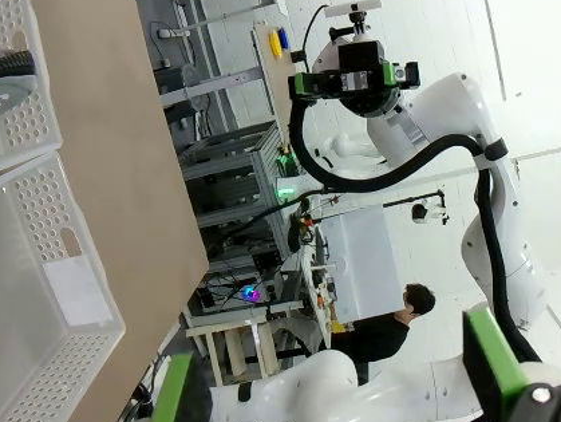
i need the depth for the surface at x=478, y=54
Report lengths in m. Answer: About 3.600 m
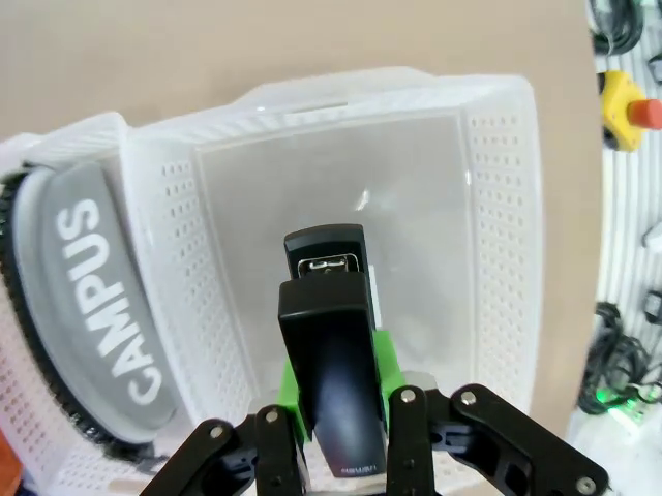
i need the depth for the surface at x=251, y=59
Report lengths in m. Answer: About 0.228 m
